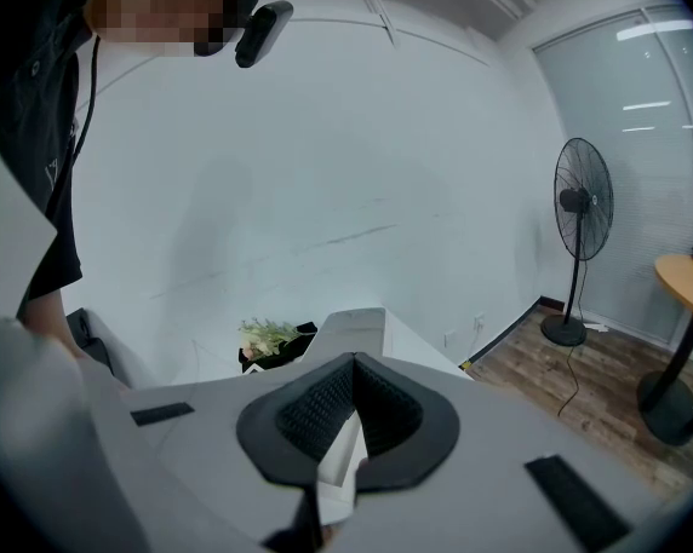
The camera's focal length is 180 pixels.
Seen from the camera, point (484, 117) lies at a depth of 27.9 inches.
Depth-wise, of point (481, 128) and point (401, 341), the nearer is point (401, 341).
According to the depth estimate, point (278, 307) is 25.9 inches from the camera.
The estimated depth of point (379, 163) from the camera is 25.1 inches.
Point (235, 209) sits 21.6 inches from the camera.
